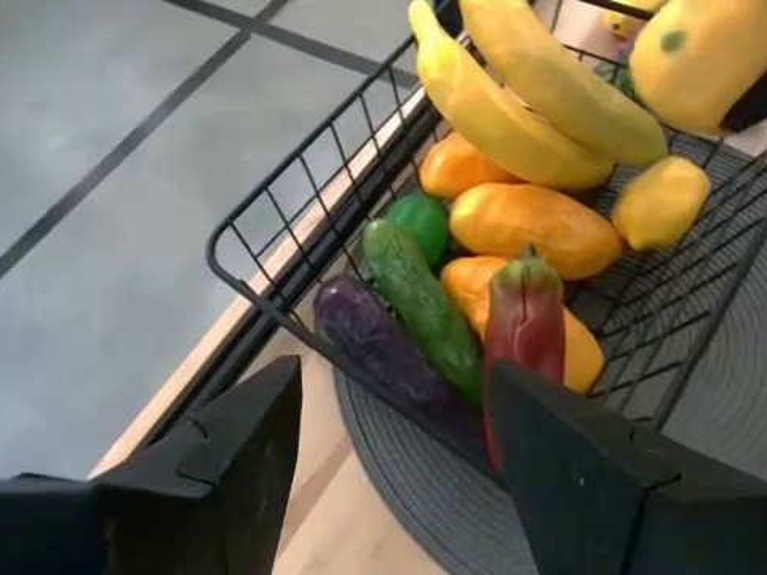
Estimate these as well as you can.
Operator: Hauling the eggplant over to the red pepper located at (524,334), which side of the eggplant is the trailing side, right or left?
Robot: left
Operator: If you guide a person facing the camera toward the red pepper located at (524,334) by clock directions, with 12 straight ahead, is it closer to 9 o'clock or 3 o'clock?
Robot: 9 o'clock
